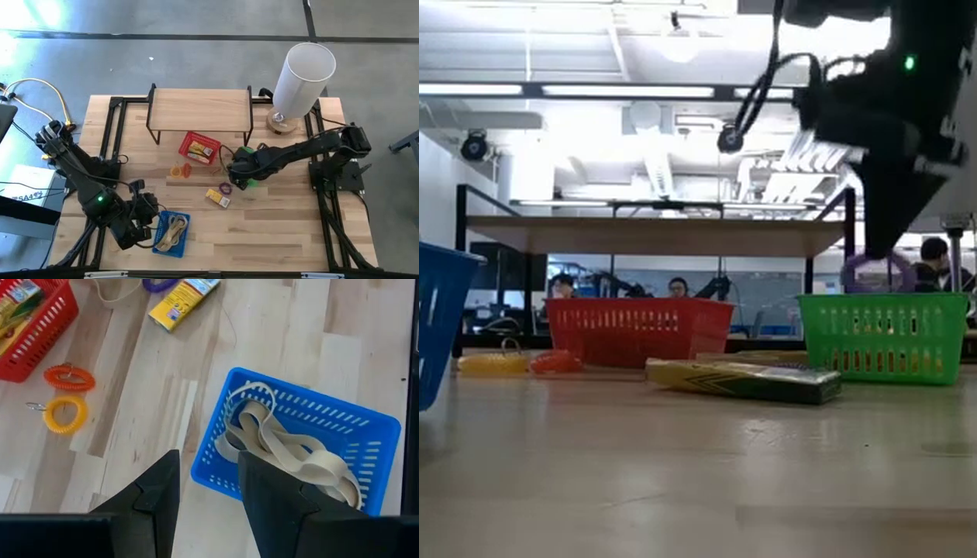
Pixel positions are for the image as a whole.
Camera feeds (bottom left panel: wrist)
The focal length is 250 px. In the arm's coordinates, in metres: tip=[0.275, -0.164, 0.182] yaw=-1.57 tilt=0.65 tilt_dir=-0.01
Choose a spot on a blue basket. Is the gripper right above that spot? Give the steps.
Blue basket: pixel (368, 426)
Where the gripper would land: (195, 481)
Gap right in the picture: about 0.161 m
Gap up in the picture: about 0.047 m
Picture right, in the arm's axes = (cos(yaw), sin(yaw)) = (cos(-1.57), sin(-1.57)) = (0.001, -1.000)
Picture up, in the arm's axes = (-sin(yaw), cos(yaw)) = (1.000, 0.001)
Move = gap right * picture right + gap up * picture up = 0.161 * (0.001, -1.000) + 0.047 * (1.000, 0.001) = (0.047, -0.161) m
Target = tip + move = (0.275, -0.164) + (0.047, -0.161) = (0.322, -0.325) m
Length of the move = sqrt(0.047^2 + (-0.161)^2) = 0.168 m
Lined up (within 0.02 m)? 0.168 >= 0.02, so no
